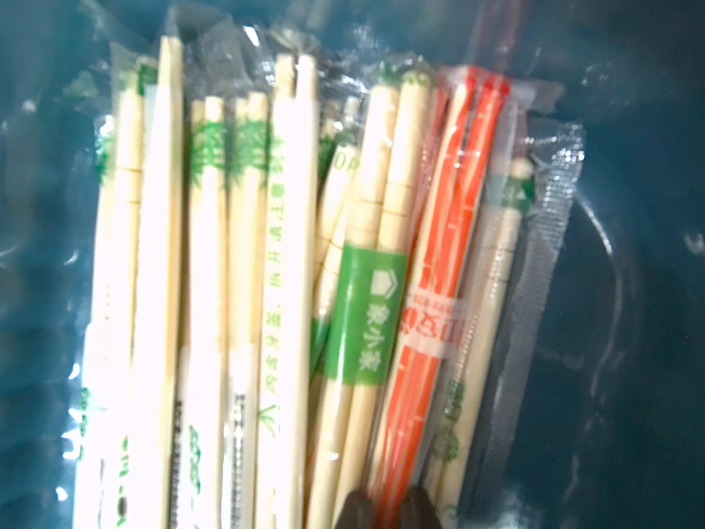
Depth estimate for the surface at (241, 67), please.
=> Maybe 9.4 centimeters.
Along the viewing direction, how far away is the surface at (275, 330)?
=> It's about 9.0 centimeters away.
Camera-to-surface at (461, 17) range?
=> Close to 7.8 centimeters.
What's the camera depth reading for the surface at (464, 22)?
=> About 7.8 centimeters from the camera.
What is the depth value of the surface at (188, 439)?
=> Around 9.7 centimeters.
